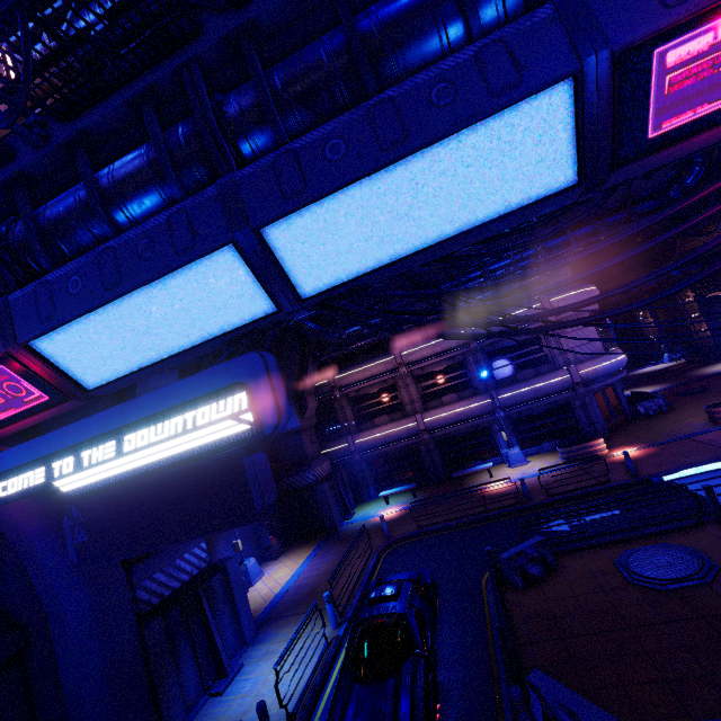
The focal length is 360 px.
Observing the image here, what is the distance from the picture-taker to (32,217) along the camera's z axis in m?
6.64

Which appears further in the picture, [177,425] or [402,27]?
[402,27]

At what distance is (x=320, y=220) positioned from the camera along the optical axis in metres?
5.42

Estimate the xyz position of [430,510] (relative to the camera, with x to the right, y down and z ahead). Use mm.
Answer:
(3754, 8018, 19219)

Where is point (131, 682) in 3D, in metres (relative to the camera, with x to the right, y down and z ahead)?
(-5.36, 7.51, 8.42)

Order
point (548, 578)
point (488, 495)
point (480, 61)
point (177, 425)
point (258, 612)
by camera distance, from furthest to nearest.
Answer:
point (488, 495)
point (258, 612)
point (548, 578)
point (480, 61)
point (177, 425)

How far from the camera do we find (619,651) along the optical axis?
7371 mm

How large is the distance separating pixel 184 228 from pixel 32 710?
1180cm

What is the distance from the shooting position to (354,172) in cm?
500

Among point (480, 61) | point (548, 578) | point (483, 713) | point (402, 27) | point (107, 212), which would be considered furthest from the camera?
point (548, 578)

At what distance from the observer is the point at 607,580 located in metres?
9.53

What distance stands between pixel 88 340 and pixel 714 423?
25895 millimetres

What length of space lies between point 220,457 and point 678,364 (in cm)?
5014

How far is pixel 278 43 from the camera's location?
232 inches

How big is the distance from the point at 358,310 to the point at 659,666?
28.7ft

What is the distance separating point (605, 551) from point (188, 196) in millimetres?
14126

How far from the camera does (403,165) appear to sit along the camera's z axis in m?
4.99

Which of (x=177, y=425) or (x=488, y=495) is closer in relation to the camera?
(x=177, y=425)

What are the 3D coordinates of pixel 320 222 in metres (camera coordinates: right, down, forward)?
(-0.60, -2.08, 5.45)

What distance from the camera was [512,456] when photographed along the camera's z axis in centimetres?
2198

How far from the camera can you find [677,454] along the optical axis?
16.0m

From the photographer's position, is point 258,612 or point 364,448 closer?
point 258,612

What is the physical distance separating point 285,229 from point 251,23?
311cm
